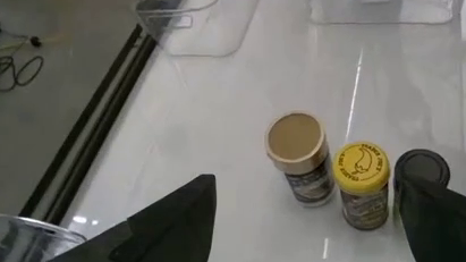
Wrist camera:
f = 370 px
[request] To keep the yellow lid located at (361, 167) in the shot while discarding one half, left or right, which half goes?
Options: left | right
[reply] left
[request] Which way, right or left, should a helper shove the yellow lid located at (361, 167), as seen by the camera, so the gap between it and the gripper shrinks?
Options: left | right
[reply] left
